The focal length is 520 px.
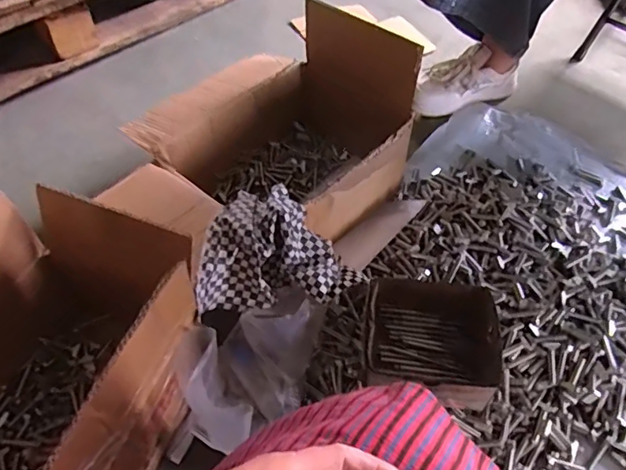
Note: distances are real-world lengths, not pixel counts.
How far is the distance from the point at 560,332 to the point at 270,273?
1.354 ft

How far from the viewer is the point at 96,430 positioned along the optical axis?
1.578 ft

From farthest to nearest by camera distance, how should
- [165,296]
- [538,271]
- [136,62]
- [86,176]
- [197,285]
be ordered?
[136,62] > [86,176] > [538,271] > [197,285] > [165,296]

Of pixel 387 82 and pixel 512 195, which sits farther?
pixel 387 82

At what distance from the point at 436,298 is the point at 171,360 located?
33.9cm

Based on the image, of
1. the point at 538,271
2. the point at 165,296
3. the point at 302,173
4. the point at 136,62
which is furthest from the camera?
the point at 136,62

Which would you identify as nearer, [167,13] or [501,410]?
[501,410]

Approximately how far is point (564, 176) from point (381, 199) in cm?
39.3

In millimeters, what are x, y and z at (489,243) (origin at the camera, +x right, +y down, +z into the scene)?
(275, 13, 801)

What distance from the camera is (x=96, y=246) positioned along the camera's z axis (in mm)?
665

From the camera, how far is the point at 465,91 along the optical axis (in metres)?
1.068

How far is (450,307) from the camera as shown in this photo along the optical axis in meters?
0.659

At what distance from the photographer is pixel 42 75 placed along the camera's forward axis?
3.724 ft

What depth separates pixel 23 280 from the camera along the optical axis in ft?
2.186

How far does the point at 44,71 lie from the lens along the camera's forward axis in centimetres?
113.6

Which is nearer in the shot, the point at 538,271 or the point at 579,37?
the point at 538,271

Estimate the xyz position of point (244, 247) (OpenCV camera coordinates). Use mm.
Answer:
(-85, 15, 634)

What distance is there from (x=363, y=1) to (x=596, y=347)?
3.746 feet

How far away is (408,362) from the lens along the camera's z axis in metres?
0.663

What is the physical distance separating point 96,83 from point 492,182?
0.873 metres

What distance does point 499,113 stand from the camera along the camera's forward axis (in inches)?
43.95

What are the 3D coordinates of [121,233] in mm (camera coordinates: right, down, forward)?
(-229, -1, 618)

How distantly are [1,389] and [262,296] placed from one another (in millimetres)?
364
